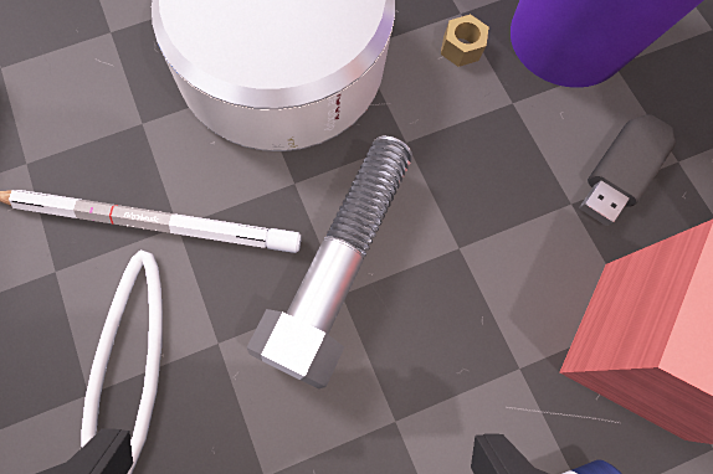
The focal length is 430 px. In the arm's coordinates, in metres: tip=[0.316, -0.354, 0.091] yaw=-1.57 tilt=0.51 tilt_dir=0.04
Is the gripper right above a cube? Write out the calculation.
Cube: at (653, 335)
Where the gripper would land: (307, 431)
Error right in the image ≈ 0.092 m
Error up in the image ≈ 0.030 m
Image right, in the arm's axes = (cos(yaw), sin(yaw)) = (cos(-1.57), sin(-1.57)) = (0.001, -1.000)
Image up, in the arm's axes = (-sin(yaw), cos(yaw)) = (1.000, 0.001)
Move = error right × image right + error up × image up = 0.092 × (0.001, -1.000) + 0.030 × (1.000, 0.001) = (0.030, -0.092) m
Target = tip + move = (0.316, -0.354) + (0.030, -0.092) = (0.346, -0.446) m
Length of the move = √(0.030² + (-0.092)²) = 0.097 m
Lined up (within 0.02 m)? 0.097 ≥ 0.02, so no
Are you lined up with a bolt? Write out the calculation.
Bolt: at (332, 272)
Where the gripper would land: (307, 431)
Error right in the image ≈ 0.007 m
Error up in the image ≈ 0.051 m
Image right, in the arm's axes = (cos(yaw), sin(yaw)) = (cos(-1.57), sin(-1.57)) = (0.001, -1.000)
Image up, in the arm's axes = (-sin(yaw), cos(yaw)) = (1.000, 0.001)
Move = error right × image right + error up × image up = 0.007 × (0.001, -1.000) + 0.051 × (1.000, 0.001) = (0.051, -0.007) m
Target = tip + move = (0.316, -0.354) + (0.051, -0.007) = (0.367, -0.361) m
Length of the move = √(0.051² + (-0.007)²) = 0.051 m
Lined up (within 0.02 m)? 0.051 ≥ 0.02, so no
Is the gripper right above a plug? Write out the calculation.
Plug: at (627, 168)
Where the gripper would land: (307, 431)
Error right in the image ≈ 0.116 m
Error up in the image ≈ 0.096 m
Image right, in the arm's axes = (cos(yaw), sin(yaw)) = (cos(-1.57), sin(-1.57)) = (0.001, -1.000)
Image up, in the arm's axes = (-sin(yaw), cos(yaw)) = (1.000, 0.001)
Move = error right × image right + error up × image up = 0.116 × (0.001, -1.000) + 0.096 × (1.000, 0.001) = (0.096, -0.116) m
Target = tip + move = (0.316, -0.354) + (0.096, -0.116) = (0.412, -0.470) m
Length of the move = √(0.096² + (-0.116)²) = 0.151 m
Lined up (within 0.02 m)? 0.151 ≥ 0.02, so no
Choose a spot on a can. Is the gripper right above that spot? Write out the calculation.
Can: at (275, 56)
Where the gripper would land: (307, 431)
Error right in the image ≈ -0.012 m
Error up in the image ≈ 0.119 m
Image right, in the arm's axes = (cos(yaw), sin(yaw)) = (cos(-1.57), sin(-1.57)) = (0.001, -1.000)
Image up, in the arm's axes = (-sin(yaw), cos(yaw)) = (1.000, 0.001)
Move = error right × image right + error up × image up = -0.012 × (0.001, -1.000) + 0.119 × (1.000, 0.001) = (0.119, 0.012) m
Target = tip + move = (0.316, -0.354) + (0.119, 0.012) = (0.435, -0.342) m
Length of the move = √(0.119² + 0.012²) = 0.120 m
Lined up (within 0.02 m)? 0.120 ≥ 0.02, so no
